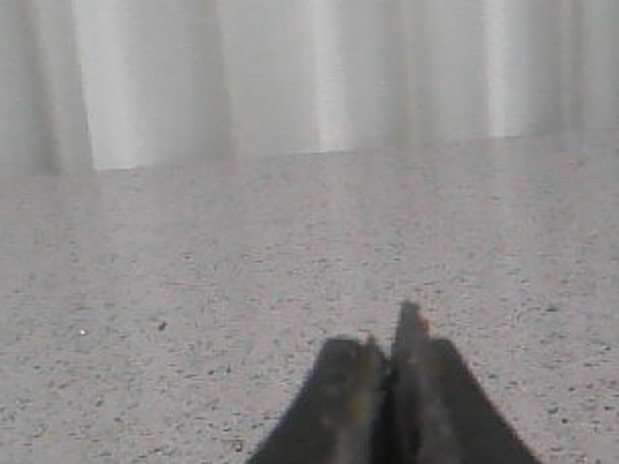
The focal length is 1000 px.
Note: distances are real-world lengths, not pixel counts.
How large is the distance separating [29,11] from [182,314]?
375mm

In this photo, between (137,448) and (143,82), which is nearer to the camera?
(137,448)

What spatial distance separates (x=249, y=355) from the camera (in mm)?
423

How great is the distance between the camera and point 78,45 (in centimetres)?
75.4

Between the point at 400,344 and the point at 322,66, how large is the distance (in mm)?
633

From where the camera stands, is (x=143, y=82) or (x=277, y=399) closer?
(x=277, y=399)

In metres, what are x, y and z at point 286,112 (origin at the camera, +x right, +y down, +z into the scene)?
(-0.018, -0.091, 0.761)

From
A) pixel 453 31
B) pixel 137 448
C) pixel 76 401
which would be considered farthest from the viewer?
pixel 453 31

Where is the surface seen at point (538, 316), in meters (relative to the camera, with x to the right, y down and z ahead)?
(0.099, 0.037, 0.427)

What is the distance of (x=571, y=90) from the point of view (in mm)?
755

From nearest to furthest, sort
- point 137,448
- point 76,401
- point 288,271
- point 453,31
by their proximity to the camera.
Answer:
point 137,448 → point 76,401 → point 288,271 → point 453,31

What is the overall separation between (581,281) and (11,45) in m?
0.489

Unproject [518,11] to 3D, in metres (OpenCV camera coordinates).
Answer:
(0.155, -0.164, 0.725)

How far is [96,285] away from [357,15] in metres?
0.312

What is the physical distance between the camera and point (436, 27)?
0.740 metres

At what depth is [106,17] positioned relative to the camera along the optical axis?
733mm

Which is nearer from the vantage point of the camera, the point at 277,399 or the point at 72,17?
the point at 277,399

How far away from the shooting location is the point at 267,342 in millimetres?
432

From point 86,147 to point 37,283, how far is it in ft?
0.850

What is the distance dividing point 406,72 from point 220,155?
157mm

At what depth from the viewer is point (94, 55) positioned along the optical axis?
747 mm

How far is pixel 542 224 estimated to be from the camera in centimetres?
54.2

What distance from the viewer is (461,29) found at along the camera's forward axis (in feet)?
2.427
